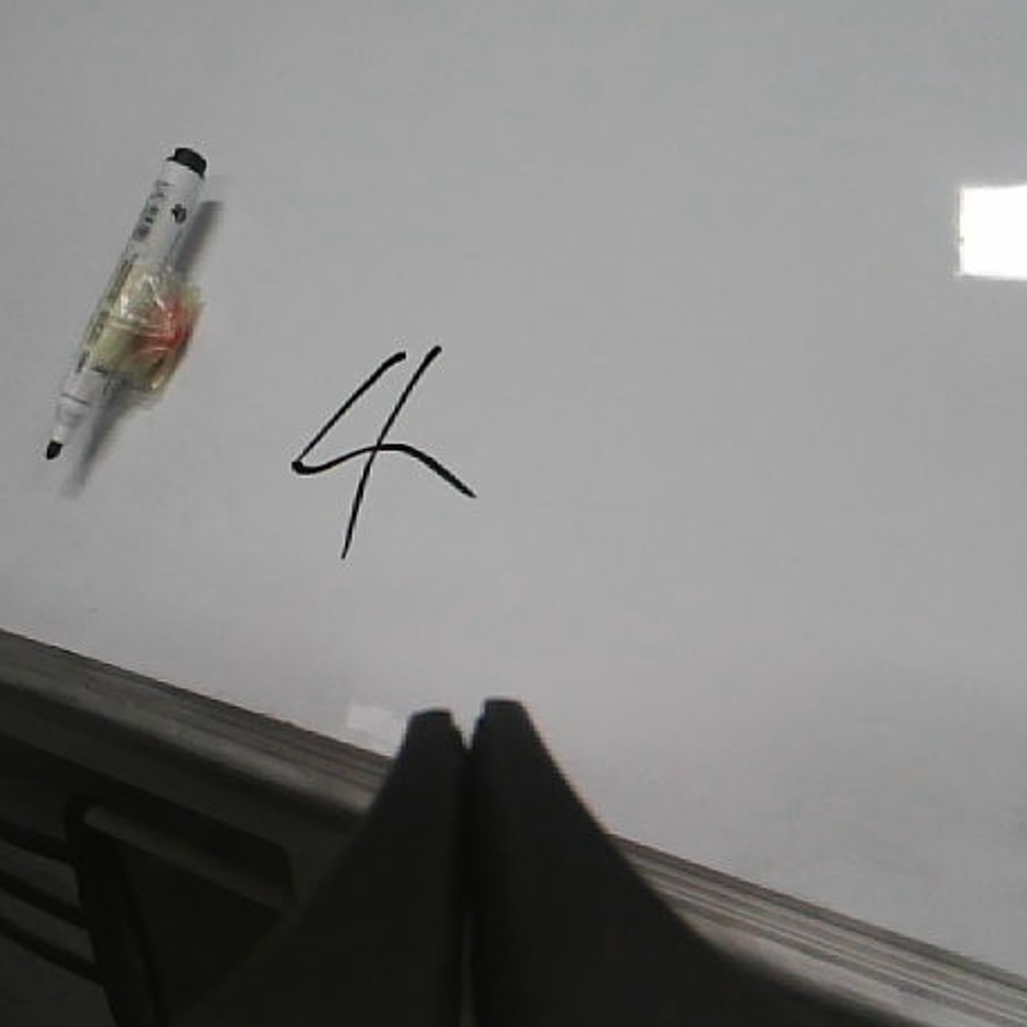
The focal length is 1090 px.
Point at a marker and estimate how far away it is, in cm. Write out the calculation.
Pixel: (171, 207)
Opposite edges: (58, 453), (194, 153)
Size in the image = sqrt((194 - 58)**2 + (453 - 153)**2) = 329 px
Physical size ~ 13.3 cm
Distance = focal length * physical size / size in the image = 1090 * 13.3 / 329 = 44.1 cm
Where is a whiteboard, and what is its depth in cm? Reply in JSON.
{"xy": [812, 554], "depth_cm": 28.9}
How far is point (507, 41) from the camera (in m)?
0.392
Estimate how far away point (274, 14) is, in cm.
46.2
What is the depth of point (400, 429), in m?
0.369
